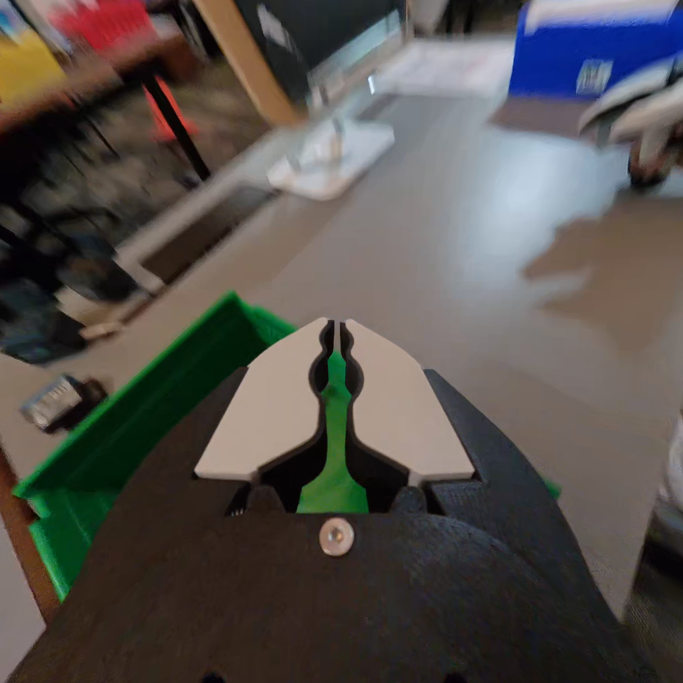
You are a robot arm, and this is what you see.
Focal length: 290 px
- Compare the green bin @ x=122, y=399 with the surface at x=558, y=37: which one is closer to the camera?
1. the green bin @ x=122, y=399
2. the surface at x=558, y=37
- 1.
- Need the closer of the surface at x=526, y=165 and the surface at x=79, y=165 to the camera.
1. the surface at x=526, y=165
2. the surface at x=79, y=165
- 1.
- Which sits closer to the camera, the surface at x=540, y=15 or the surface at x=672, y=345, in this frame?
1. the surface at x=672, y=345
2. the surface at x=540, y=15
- 1.
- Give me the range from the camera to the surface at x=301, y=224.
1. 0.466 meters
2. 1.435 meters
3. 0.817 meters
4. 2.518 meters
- 1.
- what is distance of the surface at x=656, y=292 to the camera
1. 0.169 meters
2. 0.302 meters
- 2.
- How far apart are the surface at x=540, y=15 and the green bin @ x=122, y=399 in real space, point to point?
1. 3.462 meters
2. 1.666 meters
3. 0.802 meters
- 3.
